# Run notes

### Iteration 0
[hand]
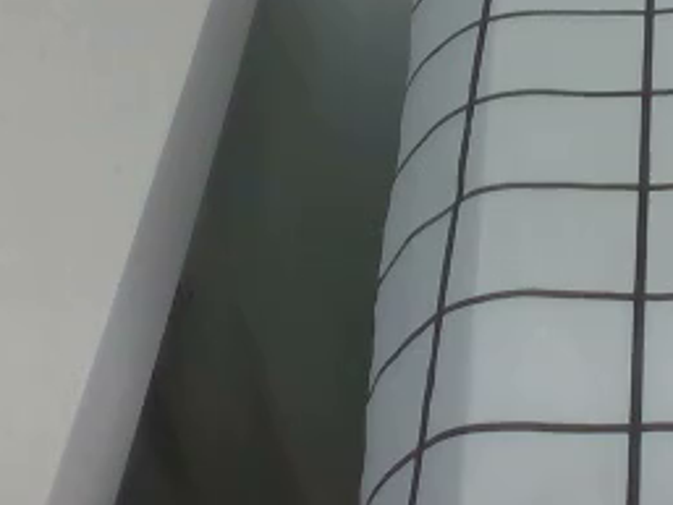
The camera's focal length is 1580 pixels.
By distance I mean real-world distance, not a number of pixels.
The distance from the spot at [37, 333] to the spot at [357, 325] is 367 millimeters.

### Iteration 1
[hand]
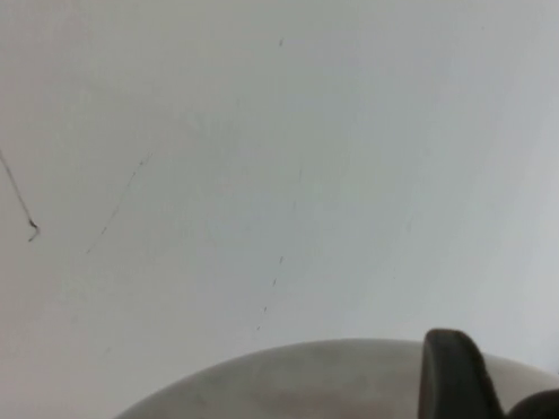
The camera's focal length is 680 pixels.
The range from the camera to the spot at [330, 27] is 374 millimeters.
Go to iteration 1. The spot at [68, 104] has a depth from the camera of 301 millimeters.
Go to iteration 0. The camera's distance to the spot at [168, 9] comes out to 473 millimeters.
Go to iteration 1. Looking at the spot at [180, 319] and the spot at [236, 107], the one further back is the spot at [180, 319].
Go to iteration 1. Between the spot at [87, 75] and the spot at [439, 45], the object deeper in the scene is the spot at [439, 45].
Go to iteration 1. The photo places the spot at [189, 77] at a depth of 333 millimeters.
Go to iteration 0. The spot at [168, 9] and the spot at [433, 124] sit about 103 millimeters from each other.
